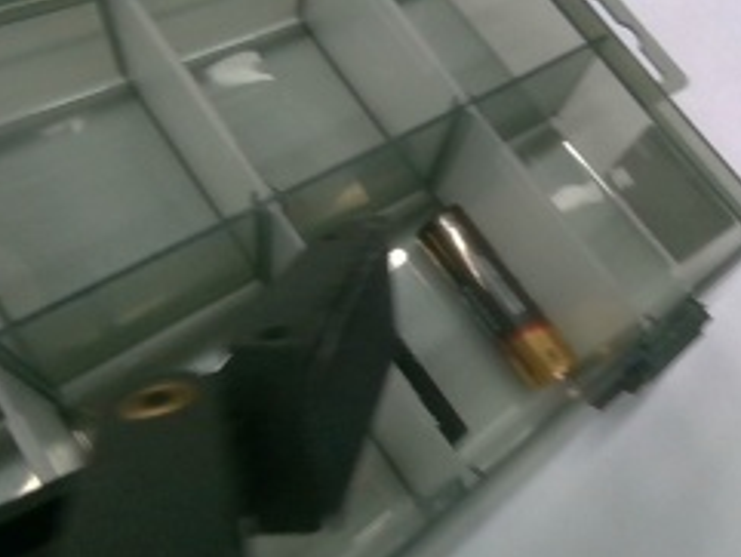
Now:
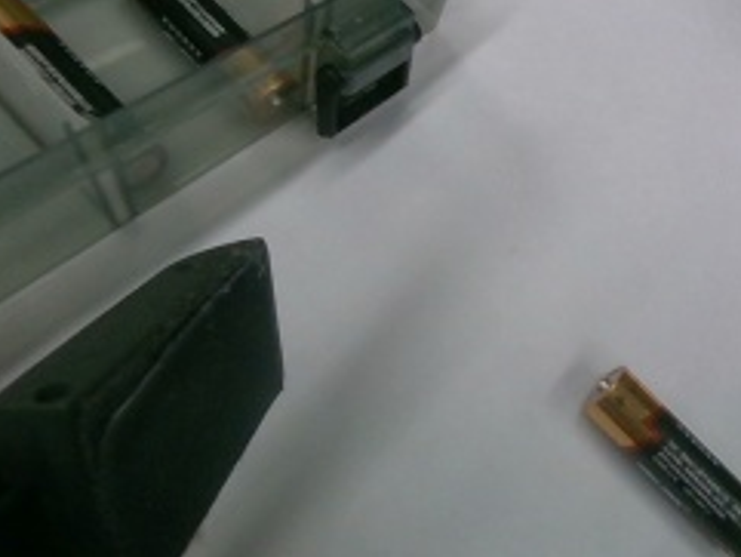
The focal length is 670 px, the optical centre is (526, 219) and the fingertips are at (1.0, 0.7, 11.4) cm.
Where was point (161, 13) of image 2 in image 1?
[464, 283]
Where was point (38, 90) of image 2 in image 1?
[421, 430]
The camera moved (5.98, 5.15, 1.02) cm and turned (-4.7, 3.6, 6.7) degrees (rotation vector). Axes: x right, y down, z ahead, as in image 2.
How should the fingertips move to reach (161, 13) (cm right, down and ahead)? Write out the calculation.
Match in image 1: (464, 283)
Lens distortion: small
Corrected for the turn = (464, 283) rotated by (4.7, -3.6, -6.7) degrees = (426, 237)
Shift in x = 426 - 161 = 265 px
Pixels from centre = 426 - 526 = -100 px
Depth = (focal length * move right - pixels from centre * move ahead) / shift = (670 * 5.98 - (-100) * 1.02) / 265 = (4006.6 - (-102)) / 265 = 4108.6 / 265 = 15.5 cm
Right of the camera = (x - centre x) * depth / focal length = (161 - 526) * 15.5 / 670 = -8.4 cm
Down from the camera = (y - centre y) * depth / focal length = (13 - 219) * 15.5 / 670 = -4.8 cm
From the fingertips = (right, down, depth) - fingertips = (-8.4, -4.8, 15.5) - (1.0, 0.7, 11.4) = (-9.4, -5.5, 4.1) cm
Between the fingers? no
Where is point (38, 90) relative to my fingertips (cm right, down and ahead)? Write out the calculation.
Match in image 1: (421, 430)
Lens distortion: small
Corrected for the turn = (421, 430) rotated by (4.7, -3.6, -6.7) degrees = (402, 386)
Shift in x = 402 - 38 = 364 px
Pixels from centre = 402 - 526 = -124 px
Depth = (focal length * move right - pixels from centre * move ahead) / shift = (670 * 5.98 - (-124) * 1.02) / 364 = (4006.6 - (-126.48)) / 364 = 4133.08 / 364 = 11.4 cm
Right of the camera = (x - centre x) * depth / focal length = (38 - 526) * 11.4 / 670 = -8.3 cm
Down from the camera = (y - centre y) * depth / focal length = (90 - 219) * 11.4 / 670 = -2.2 cm
From the fingertips = (right, down, depth) - fingertips = (-8.3, -2.2, 11.4) - (1.0, 0.7, 11.4) = (-9.3, -2.9, 0.0) cm
Between the fingers? no
